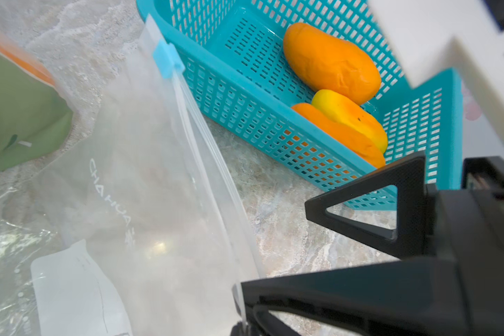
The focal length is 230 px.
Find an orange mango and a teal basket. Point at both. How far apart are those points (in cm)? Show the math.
Orange mango: pixel (326, 60), depth ≈ 32.3 cm
Teal basket: pixel (223, 27), depth ≈ 33.1 cm
Gap across the image ≈ 15.0 cm
Depth gap = 33.1 - 32.3 = 0.8 cm
Total distance = √(gap across the image² + depth gap²) = √(15.0² + 0.8²) = 15.0 cm
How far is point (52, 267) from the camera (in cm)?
19.8
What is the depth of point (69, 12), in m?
0.263
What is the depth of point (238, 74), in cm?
18.8
